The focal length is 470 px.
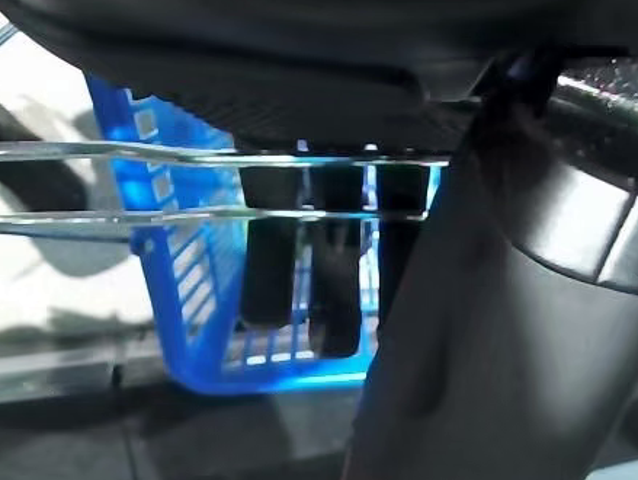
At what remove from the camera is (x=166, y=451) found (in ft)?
1.925

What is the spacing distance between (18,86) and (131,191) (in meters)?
0.429

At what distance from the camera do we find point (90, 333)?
688 millimetres

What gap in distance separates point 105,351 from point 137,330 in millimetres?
113

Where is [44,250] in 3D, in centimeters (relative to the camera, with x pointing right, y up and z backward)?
(-34.3, -1.6, -65.4)

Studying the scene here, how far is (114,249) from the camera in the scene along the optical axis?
0.666 meters

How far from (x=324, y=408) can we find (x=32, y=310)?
1.324 feet

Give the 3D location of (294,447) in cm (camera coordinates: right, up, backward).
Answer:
(-3.1, -27.1, -61.5)

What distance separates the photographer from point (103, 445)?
22.49 inches

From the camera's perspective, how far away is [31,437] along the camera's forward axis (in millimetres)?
554

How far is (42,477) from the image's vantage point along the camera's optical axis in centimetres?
57.1

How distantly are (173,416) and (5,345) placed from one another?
27.1cm

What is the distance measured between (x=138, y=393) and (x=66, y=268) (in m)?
0.212

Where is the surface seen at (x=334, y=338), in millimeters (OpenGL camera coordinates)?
(6, -34, -163)

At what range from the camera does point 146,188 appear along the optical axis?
0.271 m

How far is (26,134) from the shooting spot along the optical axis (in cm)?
60.8

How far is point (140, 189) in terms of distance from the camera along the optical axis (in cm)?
27.1

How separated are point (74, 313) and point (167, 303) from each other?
0.438m
